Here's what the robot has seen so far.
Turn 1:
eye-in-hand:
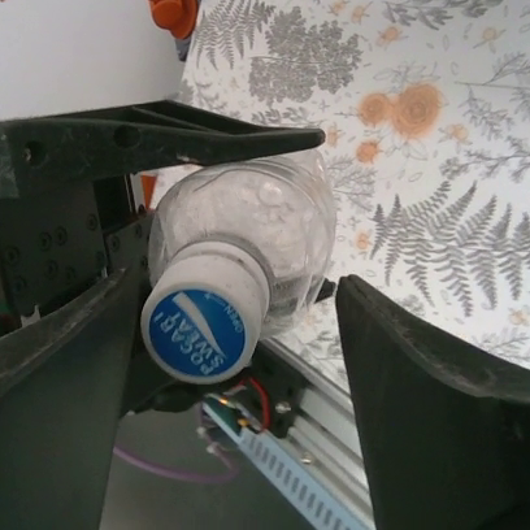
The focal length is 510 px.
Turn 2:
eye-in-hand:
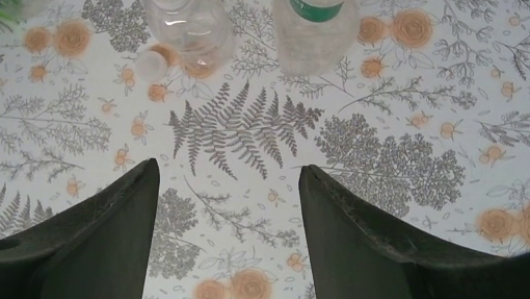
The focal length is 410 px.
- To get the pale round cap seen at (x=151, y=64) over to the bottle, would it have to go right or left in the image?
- Right.
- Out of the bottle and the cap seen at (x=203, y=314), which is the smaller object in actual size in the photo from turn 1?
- The cap.
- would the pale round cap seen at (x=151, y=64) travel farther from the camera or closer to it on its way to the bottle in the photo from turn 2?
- Closer.
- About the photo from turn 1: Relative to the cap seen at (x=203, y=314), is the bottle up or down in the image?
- Up.
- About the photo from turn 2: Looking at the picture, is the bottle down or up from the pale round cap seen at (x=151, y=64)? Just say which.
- Up.
